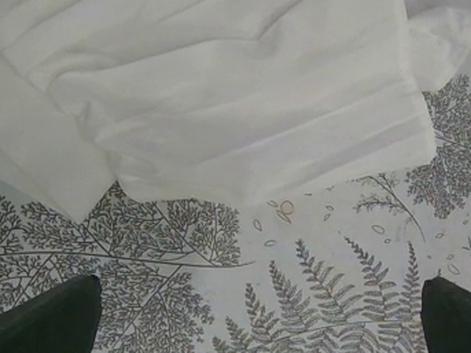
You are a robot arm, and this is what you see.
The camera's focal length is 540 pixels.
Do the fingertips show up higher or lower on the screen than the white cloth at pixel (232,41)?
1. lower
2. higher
1
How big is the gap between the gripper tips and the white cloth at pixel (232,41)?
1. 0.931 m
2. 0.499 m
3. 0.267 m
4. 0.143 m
4
